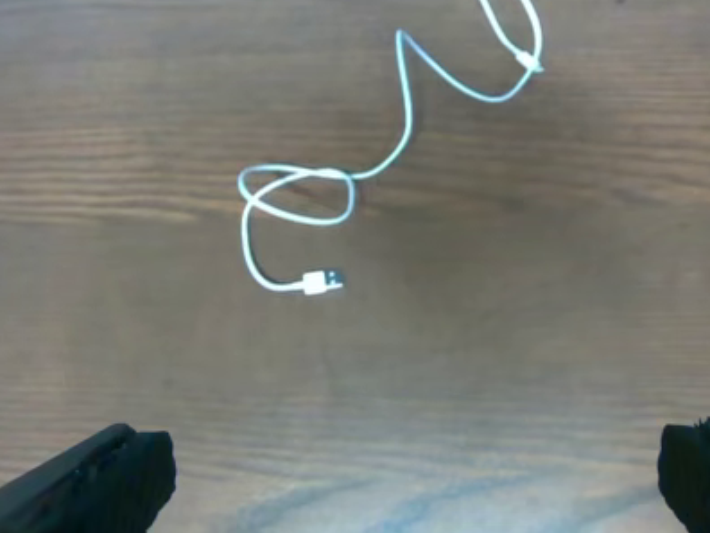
more remote of the point at x=312, y=74 and the point at x=624, y=200 ... the point at x=312, y=74
more remote of the point at x=484, y=76 and the point at x=354, y=460 ... the point at x=484, y=76
distance camera to the point at x=318, y=485 ... 14.9 inches
